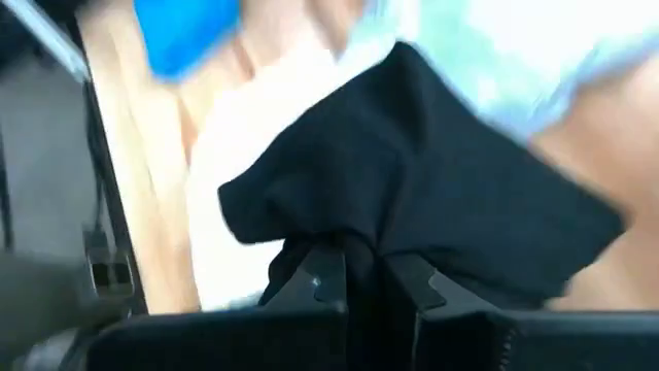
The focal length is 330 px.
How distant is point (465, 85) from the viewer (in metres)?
0.246

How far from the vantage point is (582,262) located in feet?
0.468

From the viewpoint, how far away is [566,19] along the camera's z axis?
9.46 inches

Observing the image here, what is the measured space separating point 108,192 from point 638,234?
22.68 inches

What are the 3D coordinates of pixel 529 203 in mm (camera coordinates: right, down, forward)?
(82, 7, 141)

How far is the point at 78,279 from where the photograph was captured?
13.91 inches

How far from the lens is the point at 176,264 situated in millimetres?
388

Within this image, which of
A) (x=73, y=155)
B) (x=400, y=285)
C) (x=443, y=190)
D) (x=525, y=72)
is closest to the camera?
(x=400, y=285)

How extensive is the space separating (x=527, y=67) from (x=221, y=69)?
0.354 metres

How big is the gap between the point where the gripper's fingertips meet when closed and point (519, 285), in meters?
0.068

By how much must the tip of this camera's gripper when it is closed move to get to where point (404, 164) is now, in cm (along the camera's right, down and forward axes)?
(1.5, -2.7, 1.6)

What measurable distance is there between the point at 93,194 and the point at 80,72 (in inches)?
8.47

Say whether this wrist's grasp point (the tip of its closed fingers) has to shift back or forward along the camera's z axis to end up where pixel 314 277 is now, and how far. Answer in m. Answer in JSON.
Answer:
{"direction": "back", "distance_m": 0.037}

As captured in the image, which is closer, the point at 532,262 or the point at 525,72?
the point at 532,262

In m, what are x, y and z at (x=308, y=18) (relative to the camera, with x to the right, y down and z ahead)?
(-0.033, -0.208, 0.412)

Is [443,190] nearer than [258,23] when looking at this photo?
Yes

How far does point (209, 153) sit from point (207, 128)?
34 millimetres

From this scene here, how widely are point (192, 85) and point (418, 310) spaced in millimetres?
466

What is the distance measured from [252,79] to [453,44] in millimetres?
251

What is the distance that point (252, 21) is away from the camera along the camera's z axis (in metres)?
0.439

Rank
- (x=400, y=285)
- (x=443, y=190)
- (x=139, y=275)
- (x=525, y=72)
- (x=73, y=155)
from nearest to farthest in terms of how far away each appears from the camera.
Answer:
(x=400, y=285) < (x=443, y=190) < (x=525, y=72) < (x=139, y=275) < (x=73, y=155)

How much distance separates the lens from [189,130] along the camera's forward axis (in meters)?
0.428

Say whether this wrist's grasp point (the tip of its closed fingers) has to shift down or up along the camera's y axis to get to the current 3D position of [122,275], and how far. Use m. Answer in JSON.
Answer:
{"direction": "down", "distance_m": 0.082}

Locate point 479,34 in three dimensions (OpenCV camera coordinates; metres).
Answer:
(0.109, -0.116, 0.253)

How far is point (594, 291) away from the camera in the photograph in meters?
0.264

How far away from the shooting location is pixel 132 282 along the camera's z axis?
0.385m
